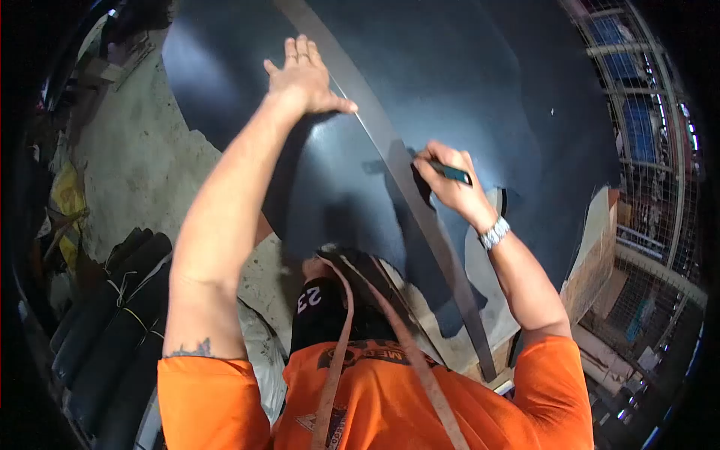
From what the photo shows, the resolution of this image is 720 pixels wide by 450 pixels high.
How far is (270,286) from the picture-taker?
1.287 m

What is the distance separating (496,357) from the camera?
2.234 ft

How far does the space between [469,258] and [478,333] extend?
0.864 ft

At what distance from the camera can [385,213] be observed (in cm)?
40.0

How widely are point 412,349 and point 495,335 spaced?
0.524 m

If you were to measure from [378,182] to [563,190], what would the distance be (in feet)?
1.810

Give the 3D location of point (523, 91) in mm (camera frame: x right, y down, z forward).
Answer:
(386, -341, 371)

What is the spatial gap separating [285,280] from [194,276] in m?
1.199

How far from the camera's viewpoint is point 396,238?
0.418m

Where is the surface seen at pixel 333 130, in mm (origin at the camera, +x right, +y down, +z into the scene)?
(-47, -167, 347)

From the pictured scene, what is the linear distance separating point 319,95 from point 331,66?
0.116 m

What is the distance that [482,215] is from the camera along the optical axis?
287 mm

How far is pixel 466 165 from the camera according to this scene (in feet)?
0.955

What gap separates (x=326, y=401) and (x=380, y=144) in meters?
0.364

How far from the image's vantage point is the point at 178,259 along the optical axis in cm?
16.3

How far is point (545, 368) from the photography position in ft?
0.597

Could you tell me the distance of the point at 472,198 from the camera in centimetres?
29.0

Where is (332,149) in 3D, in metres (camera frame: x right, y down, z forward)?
(-0.049, -0.137, 0.358)
